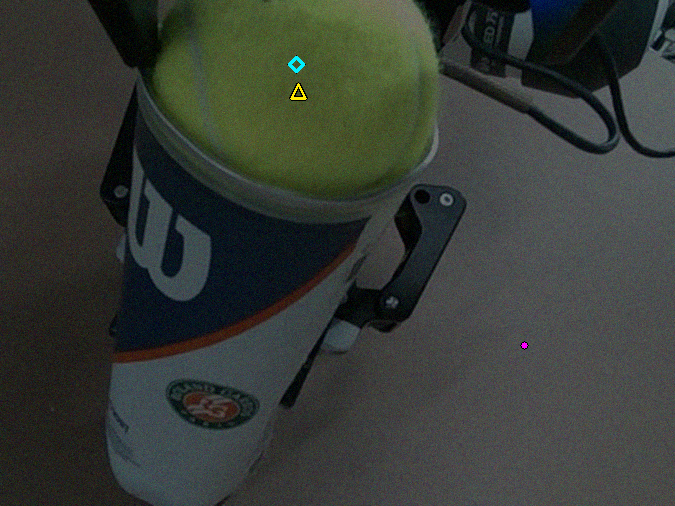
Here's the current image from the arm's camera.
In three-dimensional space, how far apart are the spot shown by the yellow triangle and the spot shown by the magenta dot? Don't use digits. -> thirty-four centimetres
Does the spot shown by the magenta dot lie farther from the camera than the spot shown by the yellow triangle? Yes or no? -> yes
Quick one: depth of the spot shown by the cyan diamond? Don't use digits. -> thirteen centimetres
